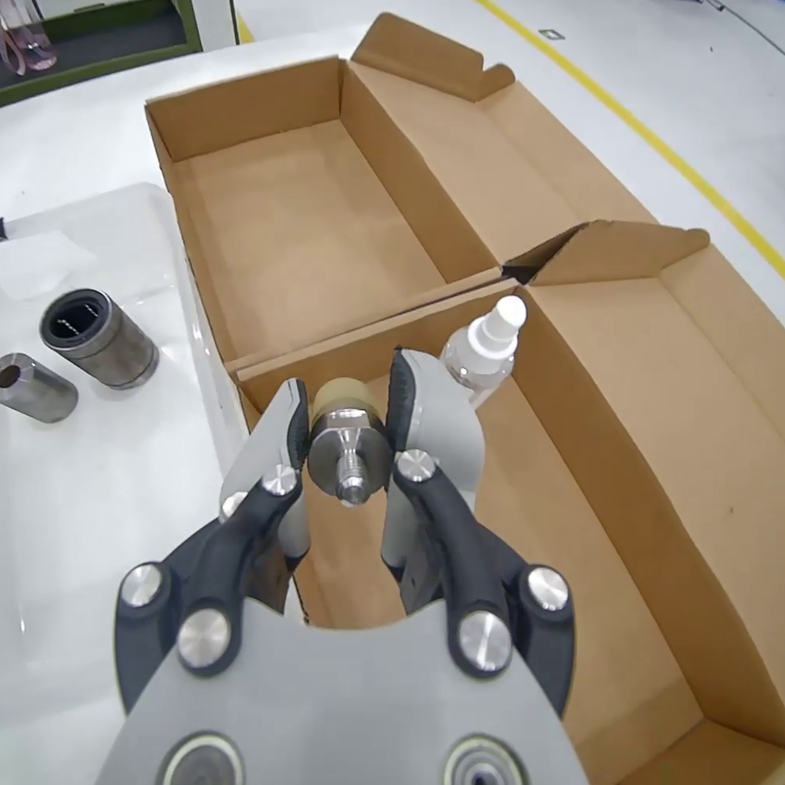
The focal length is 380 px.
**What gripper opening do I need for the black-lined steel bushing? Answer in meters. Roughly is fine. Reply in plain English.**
To grasp the black-lined steel bushing, the gripper must open about 0.05 meters.

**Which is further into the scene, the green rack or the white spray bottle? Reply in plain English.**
Of the green rack and the white spray bottle, the one sitting further away is the green rack.

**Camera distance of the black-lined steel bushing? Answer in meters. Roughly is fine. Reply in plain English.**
Measured from the camera, the black-lined steel bushing is 0.25 meters away.

